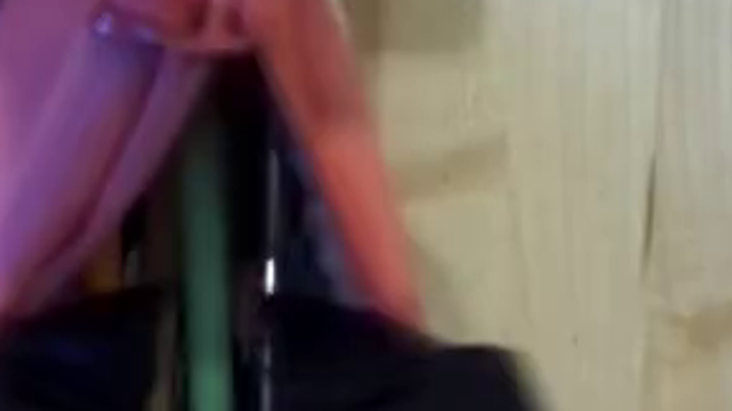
Prompt: At what distance from the camera does the green pen at (206, 265) appear? Roughly is fine.
Response: 0.20m

Prompt: the depth at pixel (16, 34)? Roughly is fine.
Response: 0.19m

Prompt: Please determine how far apart the green pen at (206, 265) and pixel (16, 34) are. Roughly is fine.
Response: 0.06m

Prompt: Give me the depth of pixel (654, 364). Roughly is fine.
Response: 0.31m

Prompt: Which one is deeper in the image, pixel (515, 72) or pixel (348, 242)?
Response: pixel (515, 72)

Prompt: distance camera pixel (297, 166)
Roughly is fine.
Response: 0.19m

